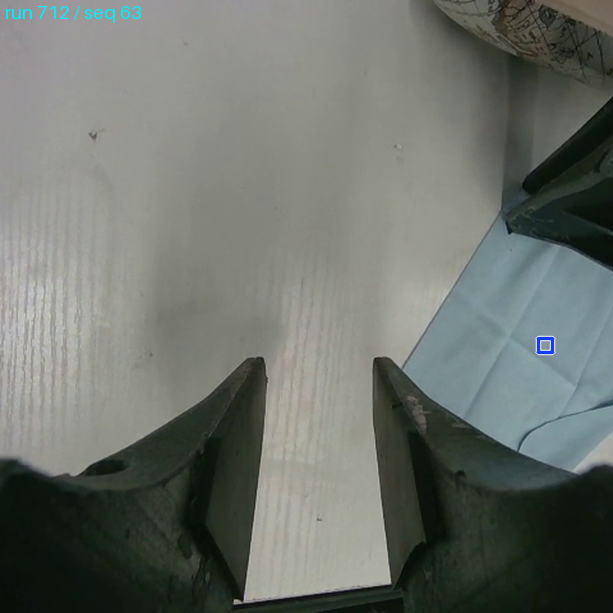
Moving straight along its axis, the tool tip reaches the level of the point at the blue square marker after 0.057m.
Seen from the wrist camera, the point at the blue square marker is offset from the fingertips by 0.110m to the right.
